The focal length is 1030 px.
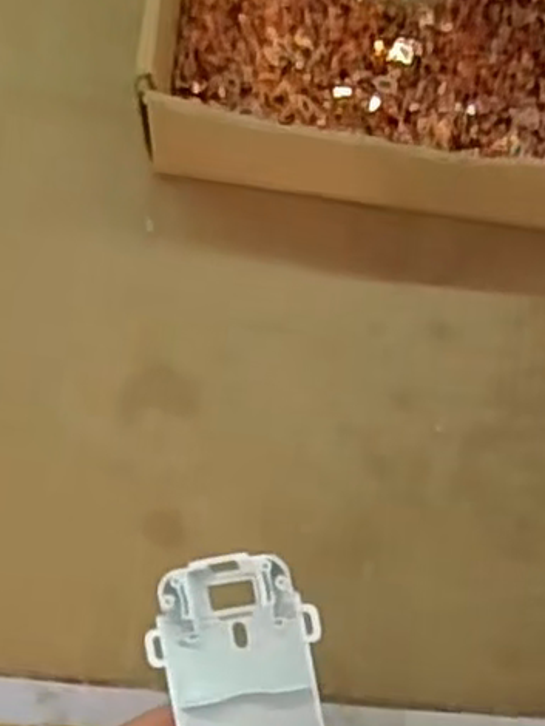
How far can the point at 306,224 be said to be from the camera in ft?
1.385

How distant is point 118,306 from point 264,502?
9.8 cm

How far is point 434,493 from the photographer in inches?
15.89

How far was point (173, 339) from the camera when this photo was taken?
41.4 centimetres

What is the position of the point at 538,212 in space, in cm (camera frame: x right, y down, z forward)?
(10.3, -5.7, 40.4)

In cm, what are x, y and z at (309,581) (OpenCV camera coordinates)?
(1.4, 8.5, 39.2)

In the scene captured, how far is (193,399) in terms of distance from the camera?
0.409m

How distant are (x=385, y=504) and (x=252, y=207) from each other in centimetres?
13.0

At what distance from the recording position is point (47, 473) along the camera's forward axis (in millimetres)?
401

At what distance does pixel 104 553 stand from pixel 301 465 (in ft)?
0.276

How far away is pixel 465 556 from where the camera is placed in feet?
1.310

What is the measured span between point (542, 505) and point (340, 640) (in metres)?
0.097

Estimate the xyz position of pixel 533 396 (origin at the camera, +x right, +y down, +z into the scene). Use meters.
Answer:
(0.106, 0.014, 0.415)

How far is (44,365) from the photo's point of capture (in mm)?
411

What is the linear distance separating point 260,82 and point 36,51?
0.097 m

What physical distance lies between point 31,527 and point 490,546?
0.179 m

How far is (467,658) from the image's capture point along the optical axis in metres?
0.390

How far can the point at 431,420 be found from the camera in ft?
1.344
